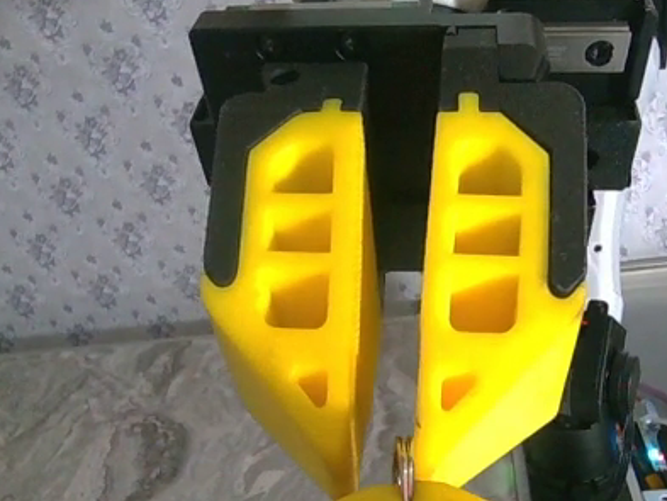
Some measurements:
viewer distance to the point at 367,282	118 mm
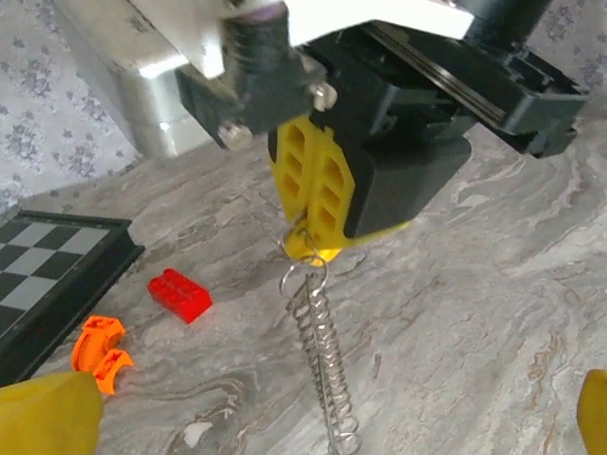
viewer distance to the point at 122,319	483 mm
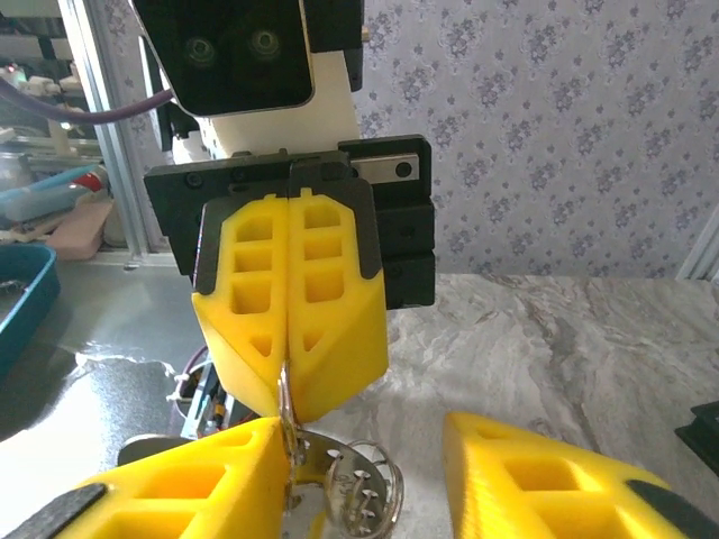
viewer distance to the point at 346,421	495 mm
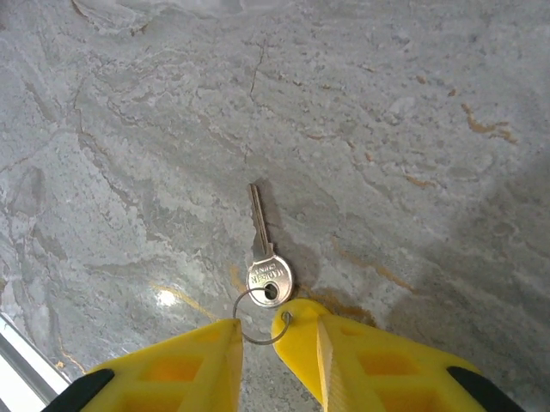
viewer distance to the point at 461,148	89 mm
